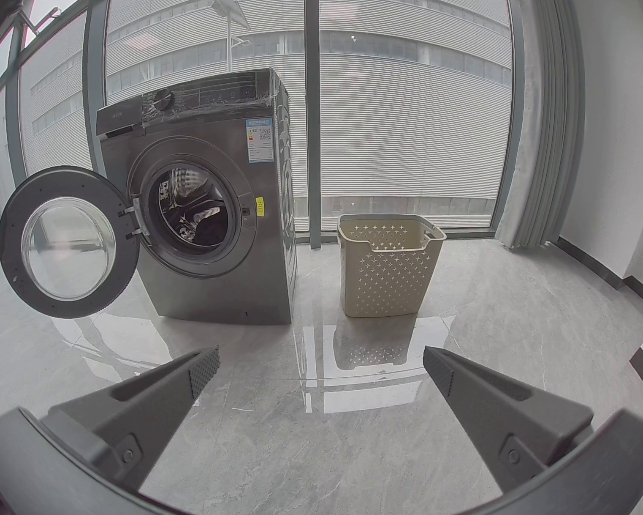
depth of pixel column 164, row 80
(in centimeters) A rough figure will do. Answer in a sentence.
Pixel column 164, row 80 has a depth from the camera of 90 cm.
So how far away from us is pixel column 311, row 129 in this picture, in centimeters? A rough figure will do. Answer in a sentence.
The distance from the camera to pixel column 311, row 129 is 103 cm.
Check: pixel column 137, row 228 nearer than 42 cm to camera? Write 1 for yes and 0 for no.
0
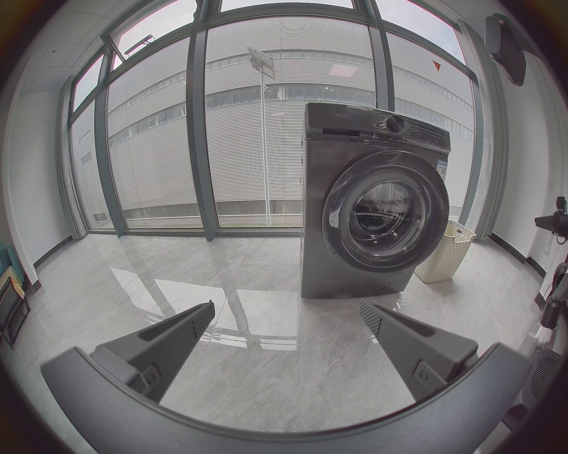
depth of pixel column 294, row 133
(in centimeters) A rough figure will do. Answer in a sentence.
Pixel column 294, row 133 has a depth from the camera of 109 cm.
So how far away from us is pixel column 308, row 281 in this picture, in centimeters? A rough figure will do. Answer in a sentence.
The distance from the camera to pixel column 308, row 281 is 68 cm.
Check: pixel column 274, row 156 nearer than 200 cm to camera? Write 1 for yes and 0 for no.
1
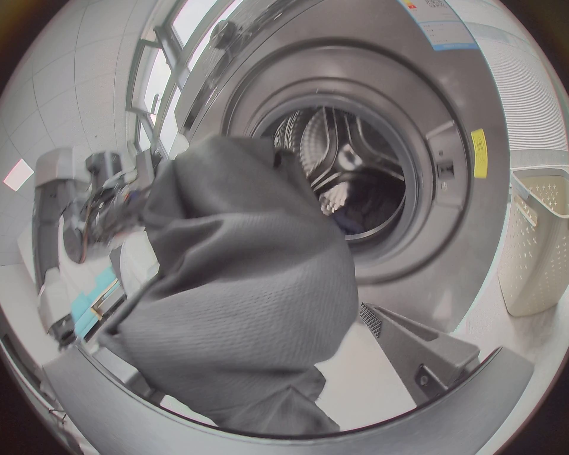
depth of pixel column 300, row 96
(in centimeters) A rough figure will do. Answer in a sentence.
Pixel column 300, row 96 has a depth from the camera of 17 cm.
So how far away from us is pixel column 368, row 245 in this picture, in centimeters? A rough figure will do. Answer in a sentence.
The distance from the camera to pixel column 368, row 245 is 29 cm.
Check: pixel column 195, row 100 nearer than 43 cm to camera? Write 1 for yes and 0 for no.
1
